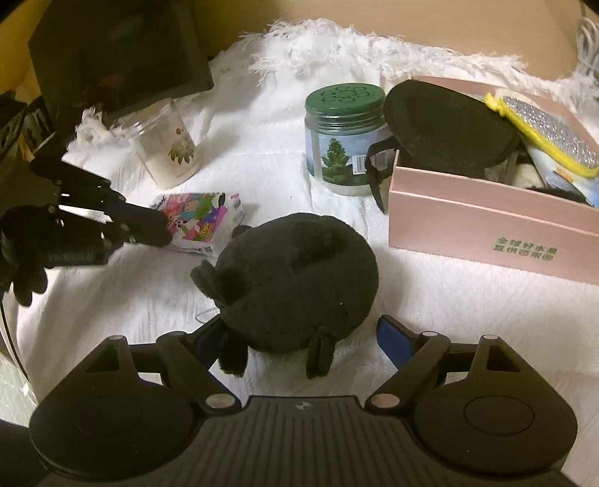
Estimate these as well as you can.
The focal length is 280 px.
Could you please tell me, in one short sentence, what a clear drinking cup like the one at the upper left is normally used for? It is normally used for holding drinks.
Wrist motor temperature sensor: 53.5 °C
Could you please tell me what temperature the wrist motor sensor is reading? 53.5 °C
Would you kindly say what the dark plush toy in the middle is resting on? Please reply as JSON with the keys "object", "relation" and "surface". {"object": "dark plush toy", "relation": "on", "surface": "white cloth"}
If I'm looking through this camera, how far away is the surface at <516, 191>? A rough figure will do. 12 cm
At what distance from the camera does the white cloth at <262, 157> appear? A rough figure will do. 30 cm
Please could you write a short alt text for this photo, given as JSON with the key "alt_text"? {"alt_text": "A robot gripper reaches towards a dark plush toy on a white fringed cloth, with a green-lidded jar, a pink box and other small items nearby."}
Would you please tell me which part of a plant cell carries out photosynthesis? The chloroplast
